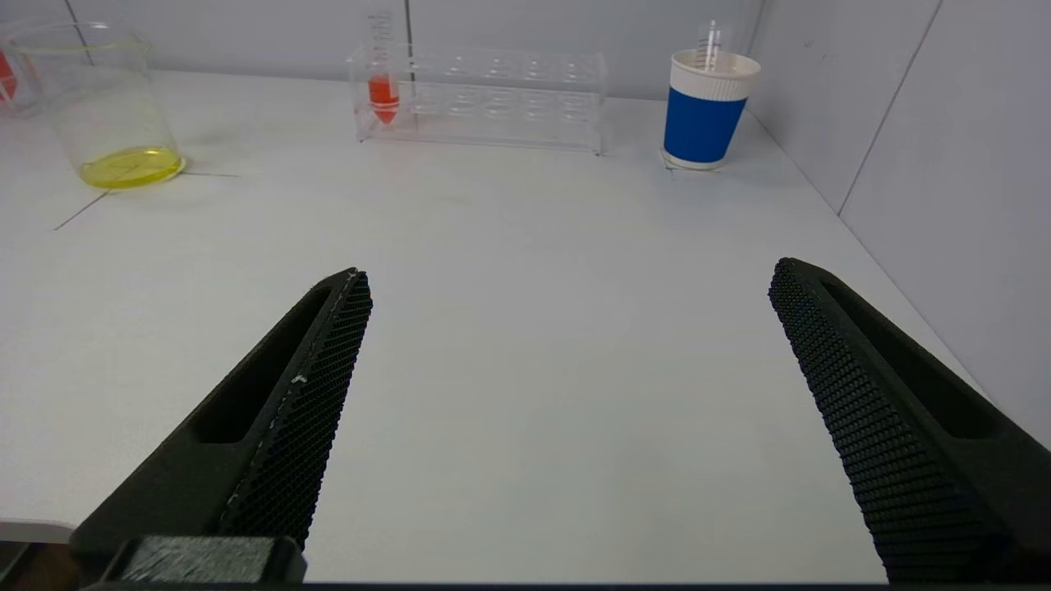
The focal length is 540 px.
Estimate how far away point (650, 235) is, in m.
0.407
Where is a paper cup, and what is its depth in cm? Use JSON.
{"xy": [709, 93], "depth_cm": 45.0}
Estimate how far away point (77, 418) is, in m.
0.251
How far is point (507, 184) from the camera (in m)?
0.460
